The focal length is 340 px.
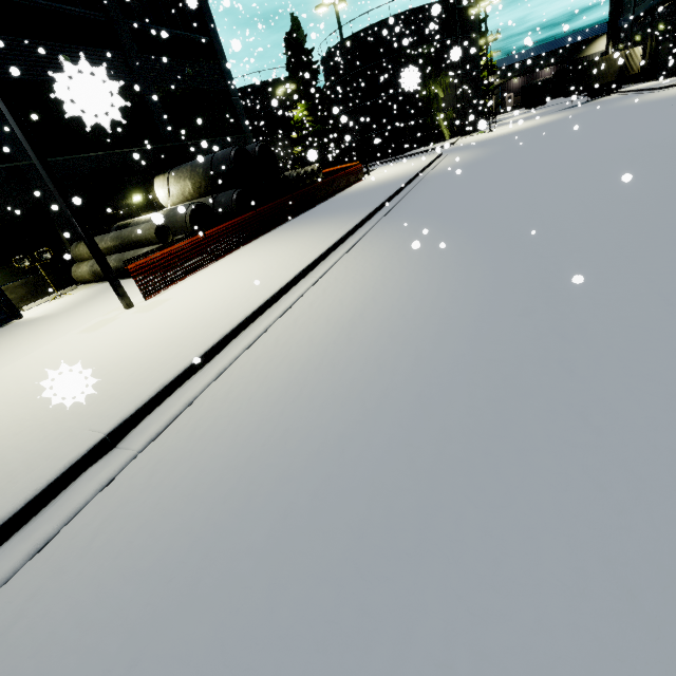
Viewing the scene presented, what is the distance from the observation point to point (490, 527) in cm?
222

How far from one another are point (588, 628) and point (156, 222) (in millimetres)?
3709

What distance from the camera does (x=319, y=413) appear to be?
364cm

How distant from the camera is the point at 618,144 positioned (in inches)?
486

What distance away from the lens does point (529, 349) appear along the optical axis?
12.1ft

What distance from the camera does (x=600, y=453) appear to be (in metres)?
2.46

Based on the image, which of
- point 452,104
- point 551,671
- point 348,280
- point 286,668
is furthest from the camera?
point 452,104

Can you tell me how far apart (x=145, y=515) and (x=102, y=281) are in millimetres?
15080

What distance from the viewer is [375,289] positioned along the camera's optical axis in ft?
20.5

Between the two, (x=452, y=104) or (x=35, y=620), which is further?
(x=452, y=104)

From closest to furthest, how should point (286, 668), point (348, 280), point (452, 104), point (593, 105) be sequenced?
1. point (286, 668)
2. point (348, 280)
3. point (593, 105)
4. point (452, 104)

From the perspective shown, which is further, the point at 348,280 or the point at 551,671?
the point at 348,280

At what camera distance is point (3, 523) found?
309 cm

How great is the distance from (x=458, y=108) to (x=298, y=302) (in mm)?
42387

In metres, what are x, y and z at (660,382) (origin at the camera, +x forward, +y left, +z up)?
(2.86, -2.73, -0.38)

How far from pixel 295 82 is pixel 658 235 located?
149 feet

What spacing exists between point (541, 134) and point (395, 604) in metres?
27.4

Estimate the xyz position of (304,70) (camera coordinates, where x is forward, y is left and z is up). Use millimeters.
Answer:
(39594, 3898, 31366)

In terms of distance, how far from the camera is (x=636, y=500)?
2.14 metres

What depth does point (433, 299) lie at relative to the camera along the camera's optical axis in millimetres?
5301

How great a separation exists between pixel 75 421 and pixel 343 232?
776 centimetres

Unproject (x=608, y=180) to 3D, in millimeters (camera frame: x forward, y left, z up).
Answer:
(8602, -6895, 4019)
